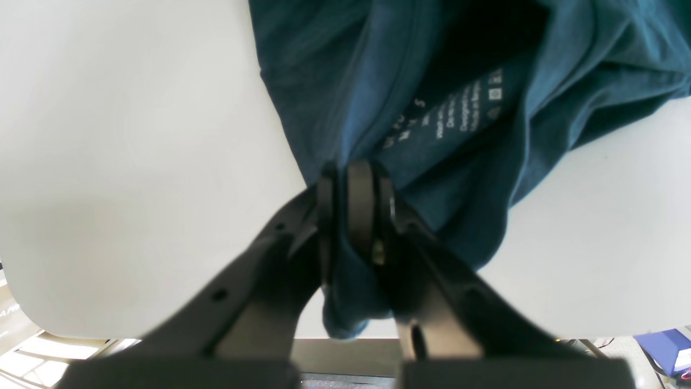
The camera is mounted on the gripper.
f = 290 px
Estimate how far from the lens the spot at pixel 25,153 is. around 205 millimetres
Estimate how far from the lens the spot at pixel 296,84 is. around 146 millimetres
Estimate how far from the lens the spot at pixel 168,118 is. around 183 millimetres
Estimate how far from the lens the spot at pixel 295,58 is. around 144 millimetres
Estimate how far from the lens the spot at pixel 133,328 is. around 217 millimetres
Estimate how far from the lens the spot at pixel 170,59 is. around 176 millimetres
